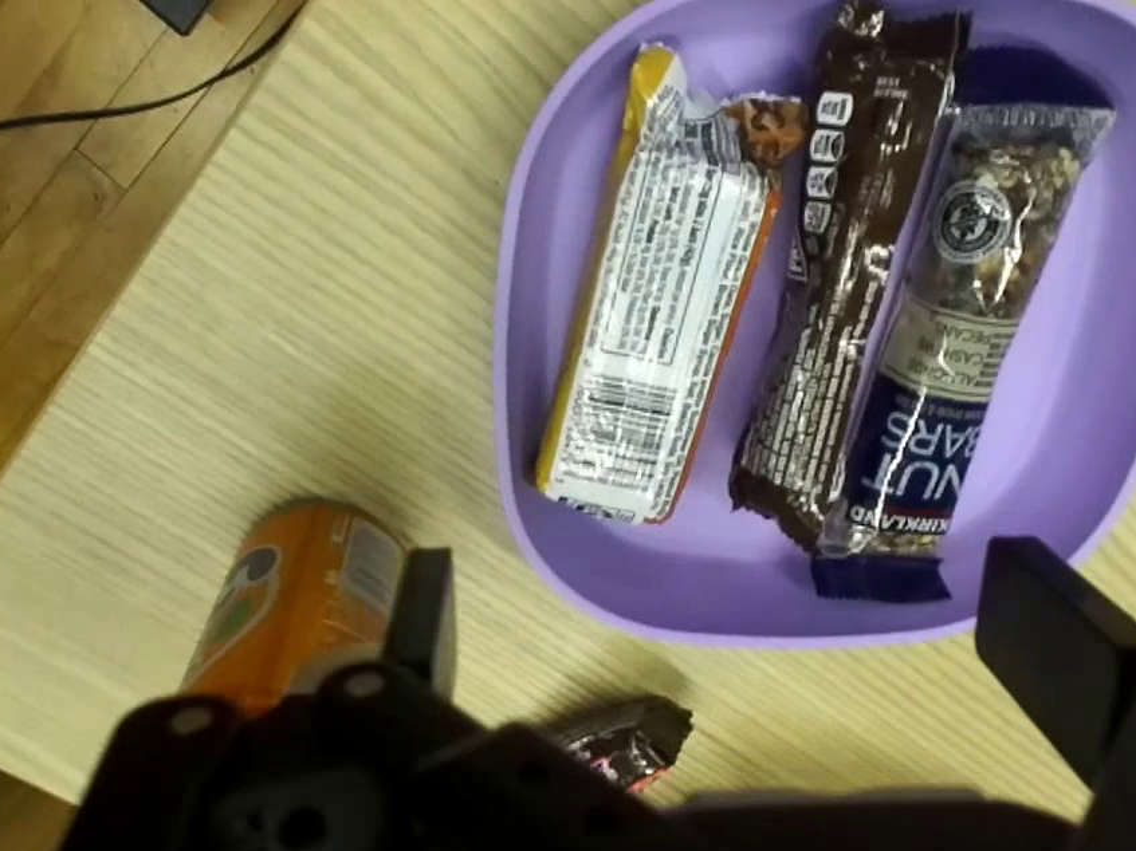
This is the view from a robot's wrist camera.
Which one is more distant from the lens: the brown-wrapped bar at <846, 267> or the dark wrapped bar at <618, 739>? the dark wrapped bar
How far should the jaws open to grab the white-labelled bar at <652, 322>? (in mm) 39 millimetres
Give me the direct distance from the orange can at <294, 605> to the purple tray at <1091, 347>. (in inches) 9.3 inches
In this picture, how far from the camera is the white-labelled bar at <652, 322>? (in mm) 251 millimetres
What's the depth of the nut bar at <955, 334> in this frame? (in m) 0.259 metres
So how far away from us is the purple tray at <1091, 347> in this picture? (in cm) 28.4 centimetres
